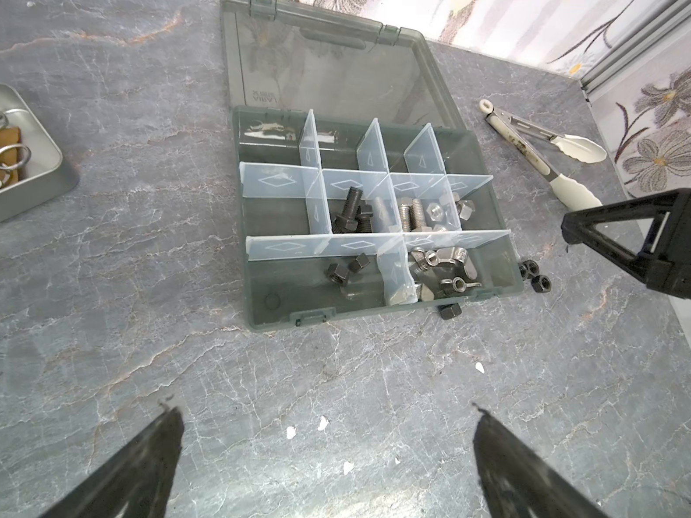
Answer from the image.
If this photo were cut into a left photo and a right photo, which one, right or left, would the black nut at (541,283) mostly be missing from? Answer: left
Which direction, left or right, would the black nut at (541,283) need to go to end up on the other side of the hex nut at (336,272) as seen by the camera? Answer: left
